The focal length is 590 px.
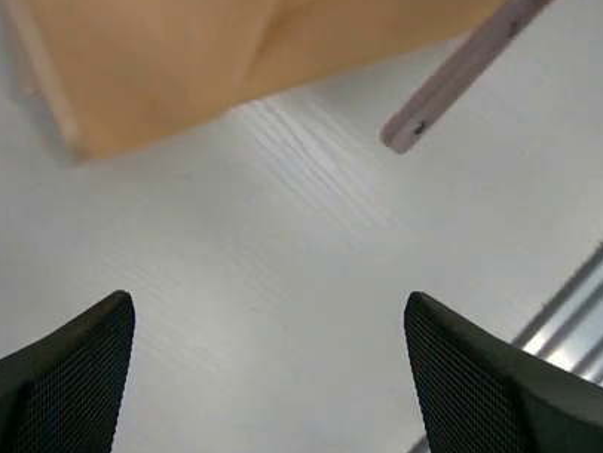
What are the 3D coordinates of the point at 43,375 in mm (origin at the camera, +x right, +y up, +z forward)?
(-41, -23, 90)

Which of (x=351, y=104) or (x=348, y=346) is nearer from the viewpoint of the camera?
(x=351, y=104)

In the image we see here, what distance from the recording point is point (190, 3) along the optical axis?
264mm

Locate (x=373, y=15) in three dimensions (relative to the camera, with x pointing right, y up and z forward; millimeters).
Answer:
(35, 104, 290)

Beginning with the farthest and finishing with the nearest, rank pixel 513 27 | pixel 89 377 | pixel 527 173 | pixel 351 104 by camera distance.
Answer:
pixel 527 173, pixel 351 104, pixel 513 27, pixel 89 377

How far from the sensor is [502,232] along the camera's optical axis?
0.35 m

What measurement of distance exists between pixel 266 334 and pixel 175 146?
118mm

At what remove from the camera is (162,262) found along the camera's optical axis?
311 millimetres

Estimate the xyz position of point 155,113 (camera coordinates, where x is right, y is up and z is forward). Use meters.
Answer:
(-0.069, 0.053, 0.273)

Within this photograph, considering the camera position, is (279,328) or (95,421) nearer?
(95,421)

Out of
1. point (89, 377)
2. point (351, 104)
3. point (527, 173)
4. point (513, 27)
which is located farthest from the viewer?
point (527, 173)

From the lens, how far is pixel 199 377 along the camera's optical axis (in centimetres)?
33.2

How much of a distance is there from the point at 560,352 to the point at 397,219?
0.481ft

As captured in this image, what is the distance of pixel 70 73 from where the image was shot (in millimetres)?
251

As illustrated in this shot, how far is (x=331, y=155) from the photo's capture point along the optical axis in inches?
12.44

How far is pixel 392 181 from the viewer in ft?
1.07

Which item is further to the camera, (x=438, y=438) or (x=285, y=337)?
(x=285, y=337)

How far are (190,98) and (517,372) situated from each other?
219 mm

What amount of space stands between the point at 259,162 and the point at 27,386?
9.17 inches

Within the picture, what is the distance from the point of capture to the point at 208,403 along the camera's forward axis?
1.104ft

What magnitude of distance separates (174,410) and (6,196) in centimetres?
15.0

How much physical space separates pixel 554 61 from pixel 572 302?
0.485 ft

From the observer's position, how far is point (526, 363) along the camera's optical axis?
0.324 feet
